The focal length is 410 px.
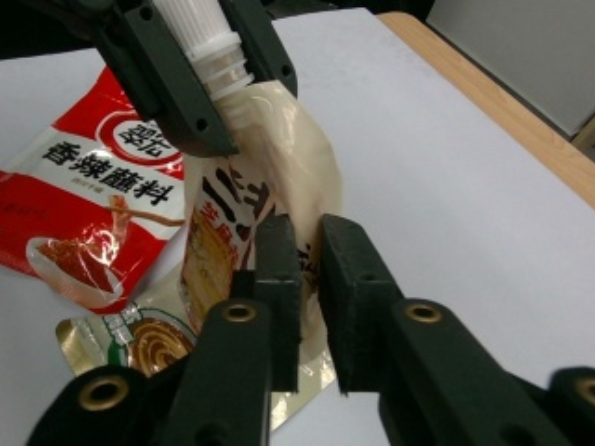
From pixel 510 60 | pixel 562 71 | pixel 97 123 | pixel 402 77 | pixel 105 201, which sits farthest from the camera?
pixel 510 60

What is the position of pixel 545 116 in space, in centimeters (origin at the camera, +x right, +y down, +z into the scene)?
(82.4, -35.7, 139.5)

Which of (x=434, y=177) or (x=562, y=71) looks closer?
(x=434, y=177)

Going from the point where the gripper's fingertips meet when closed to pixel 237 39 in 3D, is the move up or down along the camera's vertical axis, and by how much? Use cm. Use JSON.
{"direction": "up", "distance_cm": 5.3}

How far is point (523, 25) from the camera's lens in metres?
1.33

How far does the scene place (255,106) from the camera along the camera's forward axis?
0.311 ft

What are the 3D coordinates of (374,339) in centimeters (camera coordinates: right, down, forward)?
(1.4, 2.1, 7.3)

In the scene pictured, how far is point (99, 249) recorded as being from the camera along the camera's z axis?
258mm

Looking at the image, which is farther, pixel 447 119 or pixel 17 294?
pixel 447 119

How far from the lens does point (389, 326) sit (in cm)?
6.6

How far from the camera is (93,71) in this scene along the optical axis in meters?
0.39

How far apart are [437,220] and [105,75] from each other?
1.092 ft

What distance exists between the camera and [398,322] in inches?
2.53

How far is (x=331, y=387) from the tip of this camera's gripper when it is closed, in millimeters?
165

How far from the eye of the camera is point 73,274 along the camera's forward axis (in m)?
0.25

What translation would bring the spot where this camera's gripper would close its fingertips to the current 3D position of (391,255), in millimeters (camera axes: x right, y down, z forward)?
(69, 18, 198)

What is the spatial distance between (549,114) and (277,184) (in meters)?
1.58

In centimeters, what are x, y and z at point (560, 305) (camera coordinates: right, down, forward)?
(19.2, 6.1, 30.7)

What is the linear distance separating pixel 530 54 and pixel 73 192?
150.5cm

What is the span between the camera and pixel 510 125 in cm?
46.2

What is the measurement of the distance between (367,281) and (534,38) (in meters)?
1.57

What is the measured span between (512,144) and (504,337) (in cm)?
21.2

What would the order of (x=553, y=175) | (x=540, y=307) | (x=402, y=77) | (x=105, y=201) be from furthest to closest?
(x=402, y=77), (x=553, y=175), (x=540, y=307), (x=105, y=201)

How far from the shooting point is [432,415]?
5.1 cm

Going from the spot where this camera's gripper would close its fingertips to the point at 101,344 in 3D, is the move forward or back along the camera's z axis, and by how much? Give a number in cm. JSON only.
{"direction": "forward", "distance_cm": 11.3}

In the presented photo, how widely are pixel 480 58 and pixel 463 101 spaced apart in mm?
1248

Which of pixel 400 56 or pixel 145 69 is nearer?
pixel 145 69
